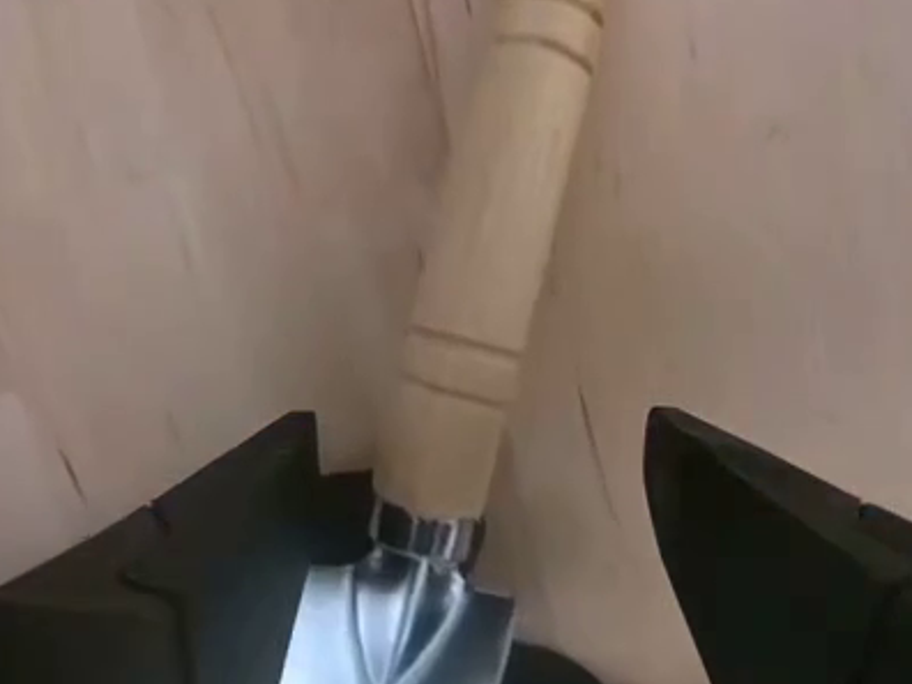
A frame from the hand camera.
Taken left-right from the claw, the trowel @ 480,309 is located 0.1 cm left.
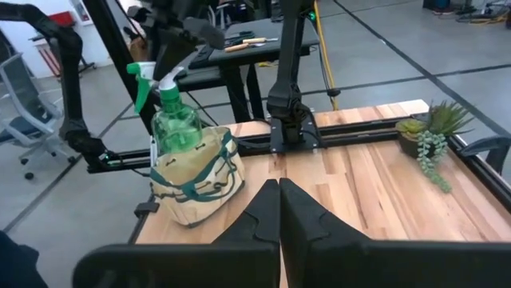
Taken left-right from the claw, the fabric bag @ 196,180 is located 11.7 cm left.
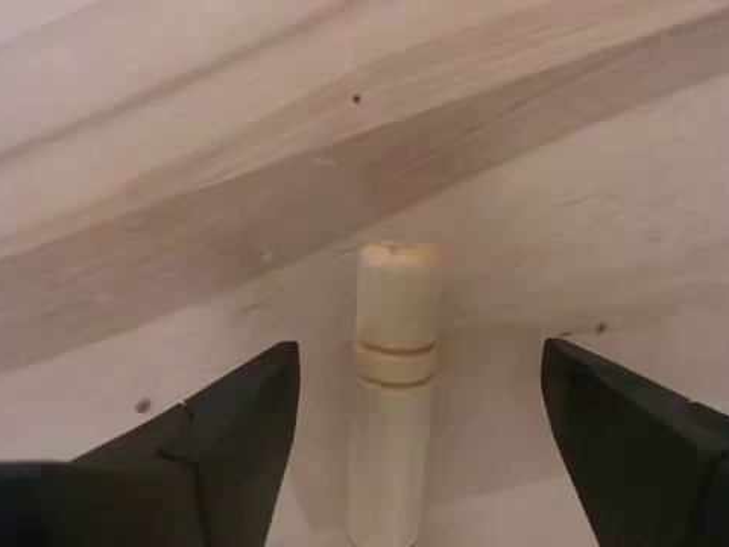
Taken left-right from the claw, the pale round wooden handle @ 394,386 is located 0.7 cm left.
